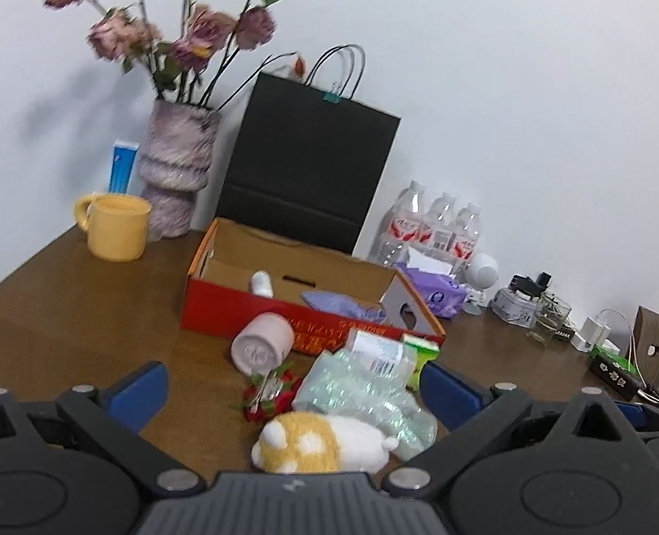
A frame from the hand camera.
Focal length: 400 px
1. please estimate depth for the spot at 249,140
626 millimeters
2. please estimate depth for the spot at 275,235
656 millimeters
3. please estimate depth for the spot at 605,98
801 millimeters
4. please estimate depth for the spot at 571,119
812 millimeters
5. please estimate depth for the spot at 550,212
898 millimeters
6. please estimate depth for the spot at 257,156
637 millimeters
